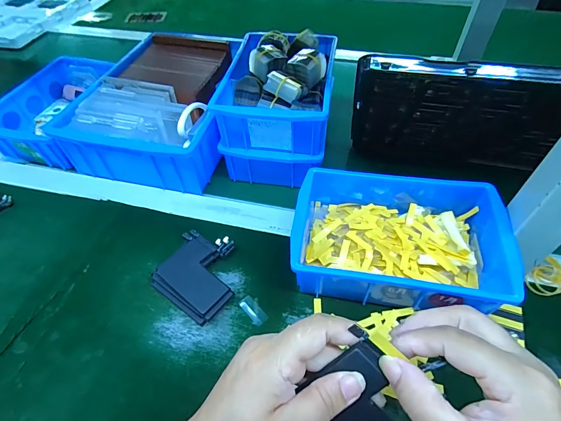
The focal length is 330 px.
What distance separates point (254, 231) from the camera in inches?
16.13

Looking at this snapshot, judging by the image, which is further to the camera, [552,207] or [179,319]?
[179,319]

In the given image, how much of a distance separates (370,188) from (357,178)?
0.021 meters

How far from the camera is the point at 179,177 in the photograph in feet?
1.402

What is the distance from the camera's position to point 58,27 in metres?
0.837

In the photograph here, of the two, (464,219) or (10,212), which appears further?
(10,212)

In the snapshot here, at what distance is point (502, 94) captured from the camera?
0.286 meters

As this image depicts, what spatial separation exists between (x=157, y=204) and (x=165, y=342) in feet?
0.601

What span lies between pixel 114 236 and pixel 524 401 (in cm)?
40.9

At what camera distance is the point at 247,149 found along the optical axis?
0.410 metres

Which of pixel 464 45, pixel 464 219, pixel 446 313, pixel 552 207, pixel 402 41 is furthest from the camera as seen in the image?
pixel 402 41

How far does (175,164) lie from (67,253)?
16.0cm

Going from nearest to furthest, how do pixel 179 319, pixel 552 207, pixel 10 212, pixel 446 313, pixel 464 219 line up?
pixel 446 313, pixel 552 207, pixel 179 319, pixel 464 219, pixel 10 212

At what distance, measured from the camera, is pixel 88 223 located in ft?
1.380

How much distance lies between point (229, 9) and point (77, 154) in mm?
634

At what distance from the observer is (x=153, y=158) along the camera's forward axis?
409mm

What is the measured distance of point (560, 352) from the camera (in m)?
0.311

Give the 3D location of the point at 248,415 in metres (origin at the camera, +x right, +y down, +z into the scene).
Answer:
(-0.016, 0.101, 0.165)

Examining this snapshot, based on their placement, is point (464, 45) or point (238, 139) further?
point (464, 45)

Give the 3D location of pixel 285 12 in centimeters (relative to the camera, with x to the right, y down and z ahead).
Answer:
(1.1, -48.0, 81.1)

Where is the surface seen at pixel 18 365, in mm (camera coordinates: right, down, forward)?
(-243, 144, 310)

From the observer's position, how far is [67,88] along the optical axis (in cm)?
58.4

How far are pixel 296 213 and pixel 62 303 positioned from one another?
0.264 metres
